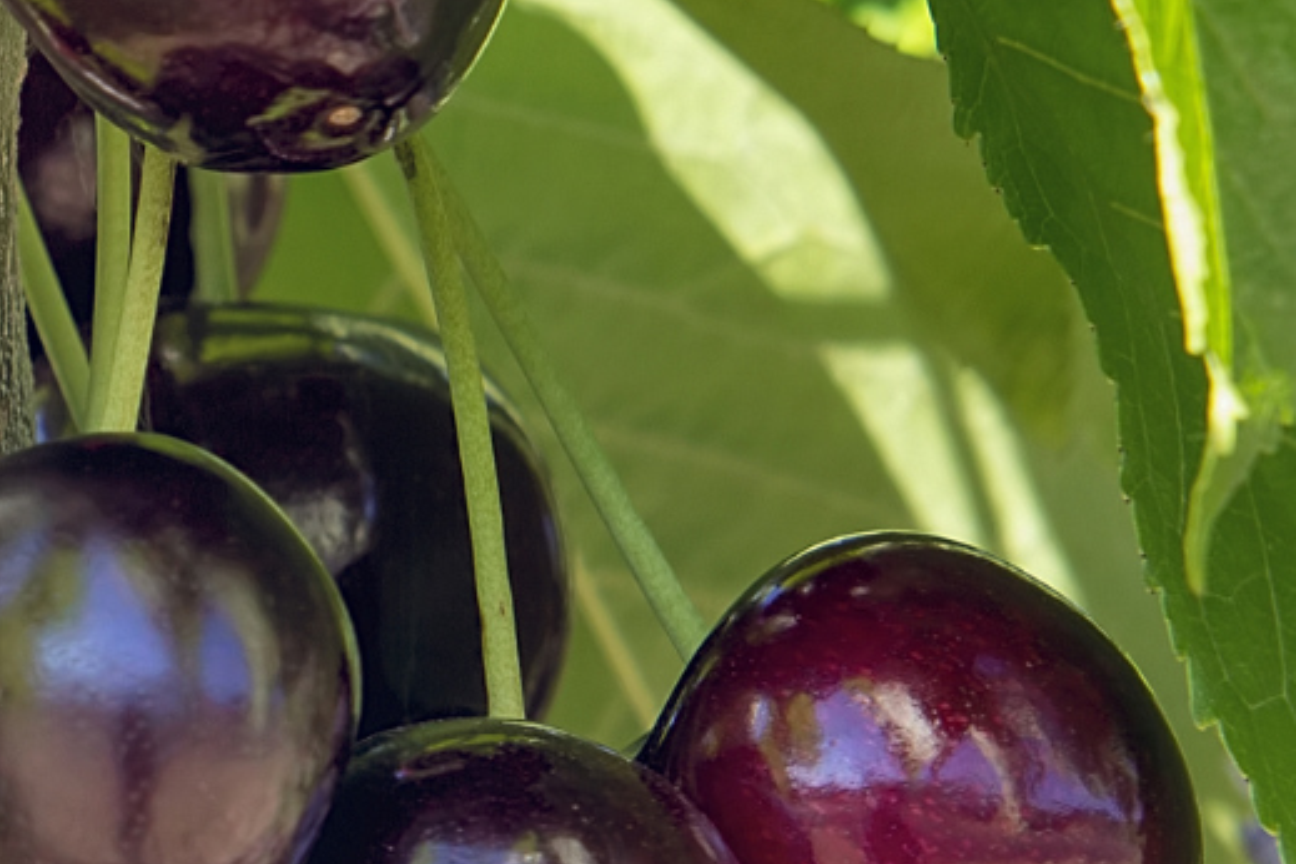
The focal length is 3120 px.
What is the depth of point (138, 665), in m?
0.111
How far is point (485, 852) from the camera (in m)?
0.116
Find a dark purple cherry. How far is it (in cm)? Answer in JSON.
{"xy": [940, 842], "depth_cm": 12.2}
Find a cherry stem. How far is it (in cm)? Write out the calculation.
Position in the image: (470, 428)
Opposite edges: (415, 138), (515, 717)
Size in the image = √((515 - 415)² + (717 - 138)²) = 588 px
Actual size ≈ 2.5 cm
Depth = focal length · actual size / size in the image = 3120 · 2.5 / 588 = 13.3 cm
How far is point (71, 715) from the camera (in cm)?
11.0
